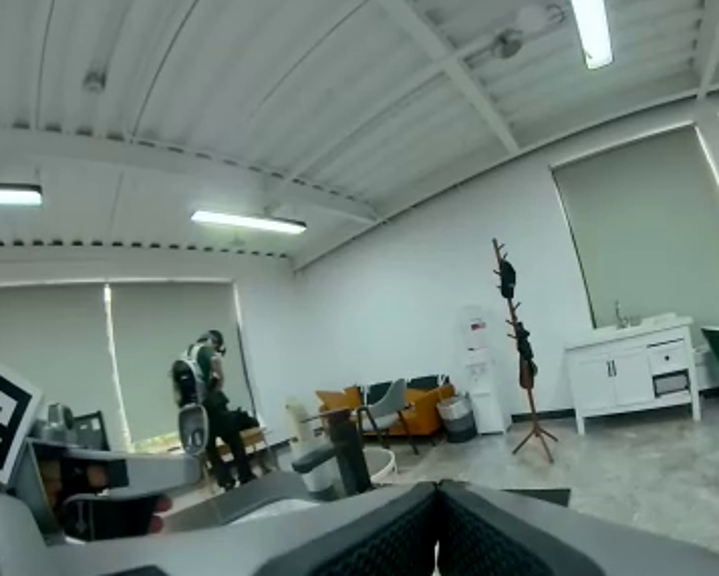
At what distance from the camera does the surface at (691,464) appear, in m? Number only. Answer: 0.86
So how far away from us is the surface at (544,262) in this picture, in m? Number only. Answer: 2.66
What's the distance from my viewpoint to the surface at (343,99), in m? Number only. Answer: 2.19
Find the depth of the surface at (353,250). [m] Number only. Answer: 4.37
